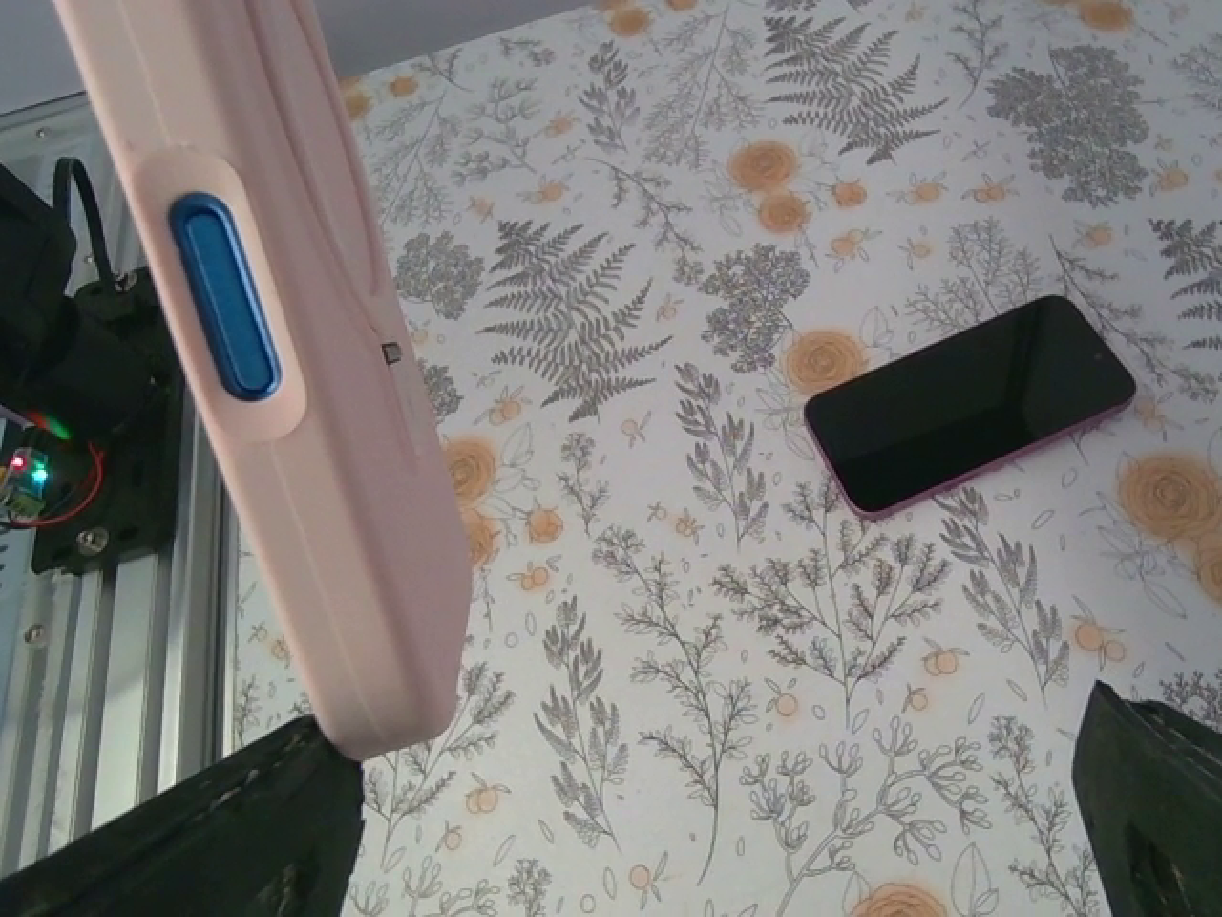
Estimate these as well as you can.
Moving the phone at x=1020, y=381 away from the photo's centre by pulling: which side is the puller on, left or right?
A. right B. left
A. right
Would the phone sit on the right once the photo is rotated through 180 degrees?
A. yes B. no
B. no
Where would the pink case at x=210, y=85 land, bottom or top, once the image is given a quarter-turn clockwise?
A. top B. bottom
A. top
